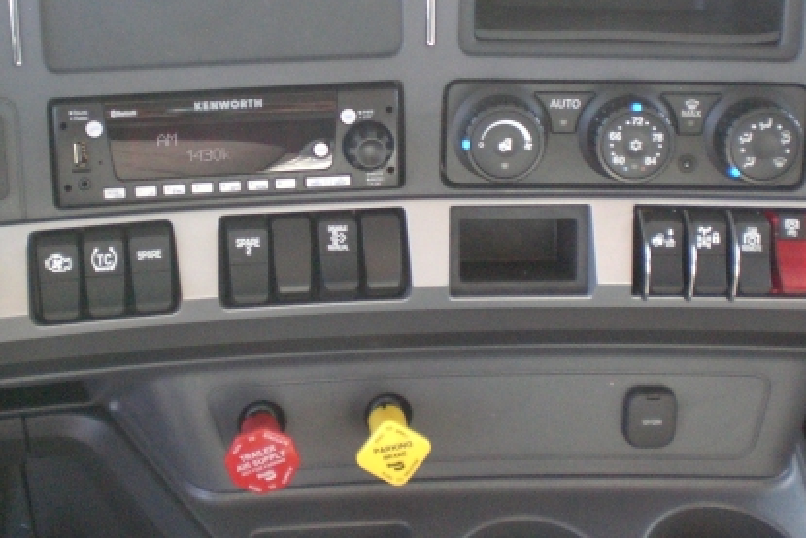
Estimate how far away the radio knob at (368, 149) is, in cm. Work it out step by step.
Edge pixels: (342, 146), (395, 146)
Actual size ≈ 2.7 cm
Apparent size = 395 - 342 = 53 px
Focal length ≈ 1360 px
Distance = focal length × actual size / apparent size = 1360 × 2.7 / 53 = 69.3 cm
